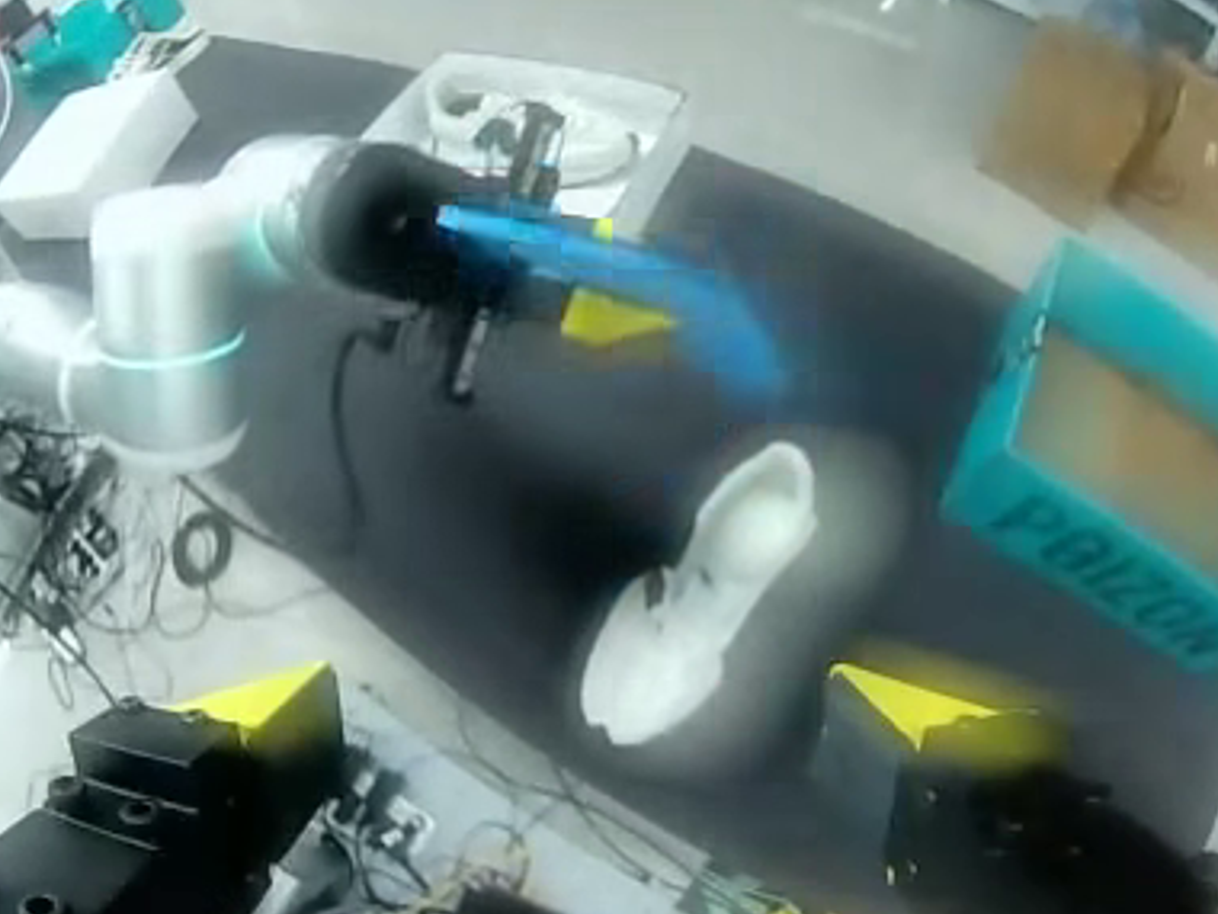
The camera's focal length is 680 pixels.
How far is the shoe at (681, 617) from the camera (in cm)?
56.0
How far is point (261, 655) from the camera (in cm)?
139.0
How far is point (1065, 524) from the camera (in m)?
0.481
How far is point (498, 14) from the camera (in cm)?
235.8
